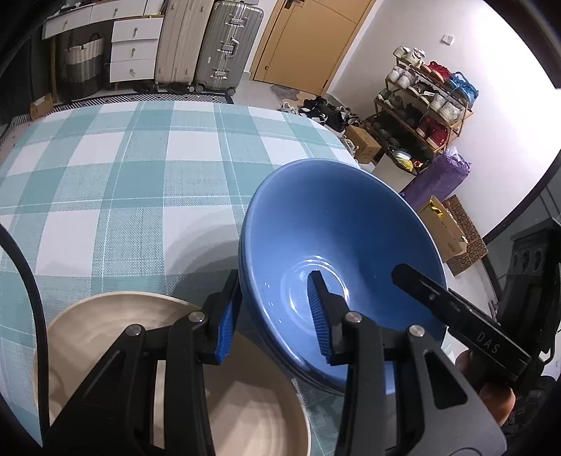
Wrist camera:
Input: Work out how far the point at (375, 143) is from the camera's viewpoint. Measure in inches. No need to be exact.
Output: roughly 68 in
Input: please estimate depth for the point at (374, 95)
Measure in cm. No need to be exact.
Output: roughly 207 cm
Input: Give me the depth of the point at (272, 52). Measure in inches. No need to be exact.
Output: roughly 79 in
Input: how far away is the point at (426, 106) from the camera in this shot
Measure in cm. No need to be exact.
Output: roughly 135 cm
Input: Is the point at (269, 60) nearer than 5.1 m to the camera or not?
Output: yep
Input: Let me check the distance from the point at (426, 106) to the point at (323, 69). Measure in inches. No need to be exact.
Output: roughly 62 in
